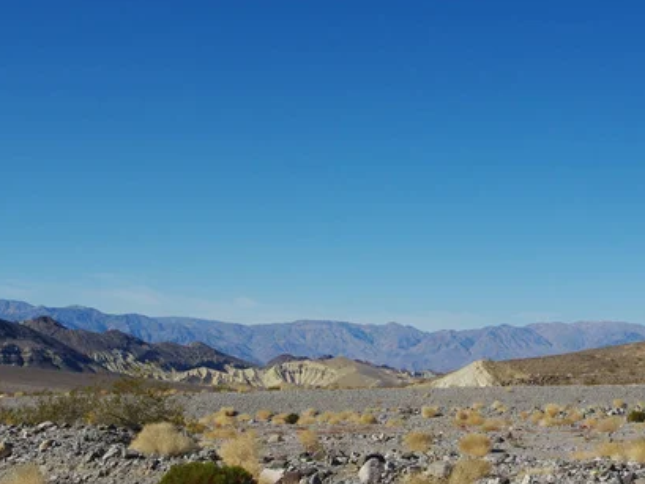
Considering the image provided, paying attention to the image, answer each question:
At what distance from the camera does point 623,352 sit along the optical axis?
63589 millimetres

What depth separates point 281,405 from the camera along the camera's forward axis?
40.7 metres

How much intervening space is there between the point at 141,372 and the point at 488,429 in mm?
11884

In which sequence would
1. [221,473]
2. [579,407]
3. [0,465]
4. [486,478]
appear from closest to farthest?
[221,473], [486,478], [0,465], [579,407]

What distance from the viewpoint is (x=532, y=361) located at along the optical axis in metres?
62.7

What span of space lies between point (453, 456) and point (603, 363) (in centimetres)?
4356

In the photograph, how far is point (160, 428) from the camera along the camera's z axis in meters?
22.7

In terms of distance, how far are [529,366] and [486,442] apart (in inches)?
1604

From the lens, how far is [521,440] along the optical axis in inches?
956

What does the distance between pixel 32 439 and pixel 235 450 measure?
8.25 m

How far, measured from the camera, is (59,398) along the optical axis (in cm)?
3086

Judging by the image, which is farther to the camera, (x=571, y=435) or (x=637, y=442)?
(x=571, y=435)

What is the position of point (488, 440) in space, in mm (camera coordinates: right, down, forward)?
(4241, 5089, 21671)

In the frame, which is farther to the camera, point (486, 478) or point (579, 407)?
point (579, 407)

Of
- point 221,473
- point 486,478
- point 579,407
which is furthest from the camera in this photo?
point 579,407

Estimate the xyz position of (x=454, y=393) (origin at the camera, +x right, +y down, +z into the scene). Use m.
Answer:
(7.00, 8.00, 44.73)

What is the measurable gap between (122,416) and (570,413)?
16.2 metres

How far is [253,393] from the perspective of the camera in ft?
156

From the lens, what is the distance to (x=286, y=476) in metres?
16.8

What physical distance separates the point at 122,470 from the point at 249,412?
65.2 feet

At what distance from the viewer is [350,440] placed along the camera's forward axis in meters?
25.3

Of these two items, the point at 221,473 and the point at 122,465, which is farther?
the point at 122,465

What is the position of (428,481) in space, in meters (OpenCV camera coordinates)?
(1.84, 4.18, 14.78)
